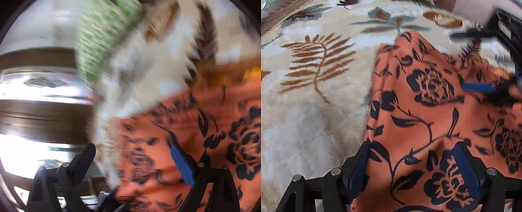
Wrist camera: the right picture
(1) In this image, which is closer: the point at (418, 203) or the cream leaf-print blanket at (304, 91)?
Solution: The point at (418, 203)
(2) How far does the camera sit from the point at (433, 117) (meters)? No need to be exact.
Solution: 0.14 meters
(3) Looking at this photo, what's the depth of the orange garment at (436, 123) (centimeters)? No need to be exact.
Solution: 13 centimeters
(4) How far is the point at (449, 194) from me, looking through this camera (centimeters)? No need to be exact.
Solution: 10 centimeters
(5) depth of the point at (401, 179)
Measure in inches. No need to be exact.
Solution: 4 inches
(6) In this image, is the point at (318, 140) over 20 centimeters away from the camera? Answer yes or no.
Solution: No
